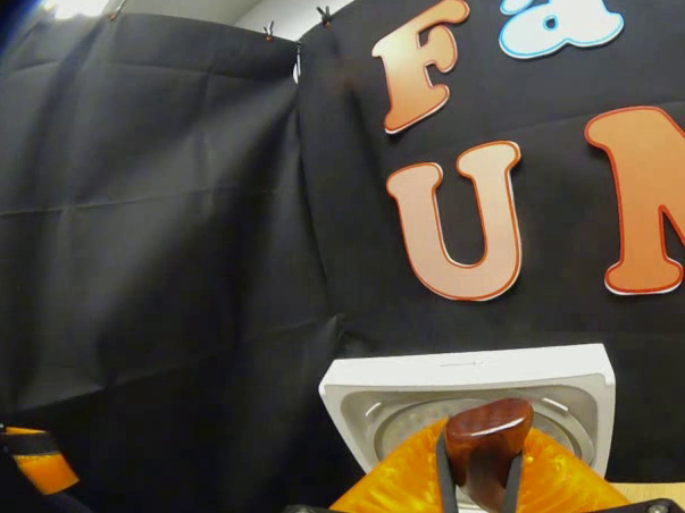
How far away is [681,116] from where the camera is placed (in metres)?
0.308

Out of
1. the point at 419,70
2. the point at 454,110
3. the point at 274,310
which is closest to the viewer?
the point at 454,110

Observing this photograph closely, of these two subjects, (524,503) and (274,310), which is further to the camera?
(274,310)

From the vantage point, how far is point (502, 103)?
546 mm

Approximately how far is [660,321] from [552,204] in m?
0.273

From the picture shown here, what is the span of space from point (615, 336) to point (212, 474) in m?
0.907

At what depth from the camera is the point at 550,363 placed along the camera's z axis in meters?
0.203

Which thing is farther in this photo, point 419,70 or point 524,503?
point 419,70

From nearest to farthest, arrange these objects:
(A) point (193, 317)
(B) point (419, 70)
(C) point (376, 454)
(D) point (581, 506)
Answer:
(D) point (581, 506) → (C) point (376, 454) → (B) point (419, 70) → (A) point (193, 317)

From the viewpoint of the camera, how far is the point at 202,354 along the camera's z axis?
30.05 inches

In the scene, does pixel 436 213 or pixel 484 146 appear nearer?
pixel 484 146

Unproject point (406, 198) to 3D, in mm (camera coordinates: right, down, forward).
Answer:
(130, -140, 752)

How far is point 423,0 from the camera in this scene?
676 millimetres

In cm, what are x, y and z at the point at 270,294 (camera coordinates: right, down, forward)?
(-18.4, 10.4, 90.2)

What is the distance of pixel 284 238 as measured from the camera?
959 millimetres

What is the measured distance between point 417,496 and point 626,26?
699 mm

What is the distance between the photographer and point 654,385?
37.2 centimetres

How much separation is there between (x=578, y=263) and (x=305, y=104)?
3.018 ft

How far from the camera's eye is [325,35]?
0.983m

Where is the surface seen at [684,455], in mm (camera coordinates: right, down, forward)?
(522, 404, 316)

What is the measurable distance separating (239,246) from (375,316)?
0.385 meters

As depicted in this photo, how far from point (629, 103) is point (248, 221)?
2.801ft

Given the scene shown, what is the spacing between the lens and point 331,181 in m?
0.950
